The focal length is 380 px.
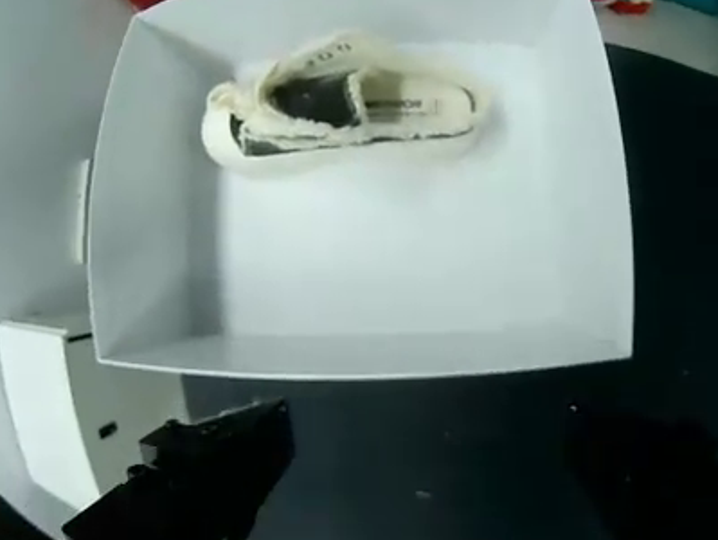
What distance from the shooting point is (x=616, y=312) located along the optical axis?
200 millimetres

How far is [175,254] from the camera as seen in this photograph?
0.35 meters

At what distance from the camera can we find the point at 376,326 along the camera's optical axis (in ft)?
1.14

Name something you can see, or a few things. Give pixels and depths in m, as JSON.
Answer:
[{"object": "white box", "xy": [382, 321], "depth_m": 0.346}, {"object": "shoe", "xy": [346, 123], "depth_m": 0.300}]

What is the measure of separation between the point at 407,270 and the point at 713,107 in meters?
0.43

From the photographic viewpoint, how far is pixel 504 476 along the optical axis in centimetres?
32.5

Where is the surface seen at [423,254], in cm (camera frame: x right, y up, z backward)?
(5.8, 1.4, -33.8)

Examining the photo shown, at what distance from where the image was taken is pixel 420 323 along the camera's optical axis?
34.0cm

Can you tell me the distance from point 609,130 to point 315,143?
215 millimetres

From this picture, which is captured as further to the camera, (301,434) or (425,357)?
(301,434)

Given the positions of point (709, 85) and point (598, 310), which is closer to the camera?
point (598, 310)

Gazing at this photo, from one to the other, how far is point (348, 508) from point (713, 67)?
1.85 m

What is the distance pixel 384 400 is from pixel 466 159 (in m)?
0.24

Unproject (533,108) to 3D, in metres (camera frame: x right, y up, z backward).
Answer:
(0.164, 0.159, -0.318)

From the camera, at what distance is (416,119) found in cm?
30.9

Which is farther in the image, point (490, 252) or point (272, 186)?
point (272, 186)

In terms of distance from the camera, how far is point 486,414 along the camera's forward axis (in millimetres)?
329

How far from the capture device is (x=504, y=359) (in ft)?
0.71
